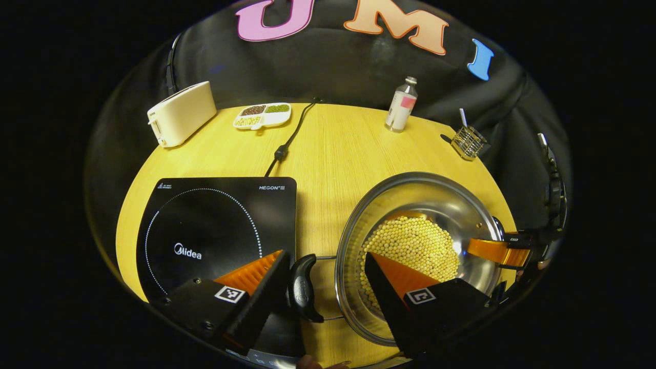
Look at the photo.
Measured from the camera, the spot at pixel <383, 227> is 0.208 metres away.
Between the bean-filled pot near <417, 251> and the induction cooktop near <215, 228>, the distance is 0.261 metres.
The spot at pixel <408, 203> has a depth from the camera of 0.218 metres.
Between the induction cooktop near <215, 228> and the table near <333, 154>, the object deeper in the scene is the table.
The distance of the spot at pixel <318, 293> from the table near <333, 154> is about 0.278 metres.
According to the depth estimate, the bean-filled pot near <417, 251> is 0.192 metres from the camera.
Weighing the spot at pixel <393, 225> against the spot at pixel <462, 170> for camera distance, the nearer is the spot at pixel <393, 225>.
